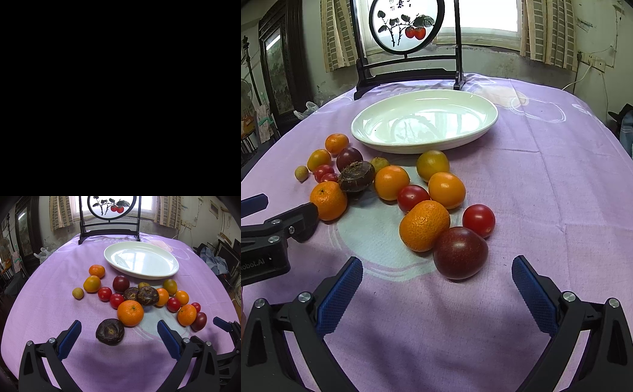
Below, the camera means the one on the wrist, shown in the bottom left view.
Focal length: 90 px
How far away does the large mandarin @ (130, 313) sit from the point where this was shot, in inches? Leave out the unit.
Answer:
5.5
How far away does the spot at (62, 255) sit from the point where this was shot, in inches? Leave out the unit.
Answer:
13.4
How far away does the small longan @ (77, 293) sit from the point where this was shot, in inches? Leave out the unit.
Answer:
7.3
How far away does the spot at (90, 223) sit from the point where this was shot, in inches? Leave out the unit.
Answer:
33.8
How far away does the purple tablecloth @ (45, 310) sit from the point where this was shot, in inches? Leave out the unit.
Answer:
6.8
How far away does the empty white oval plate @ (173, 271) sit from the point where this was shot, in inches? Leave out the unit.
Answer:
9.1
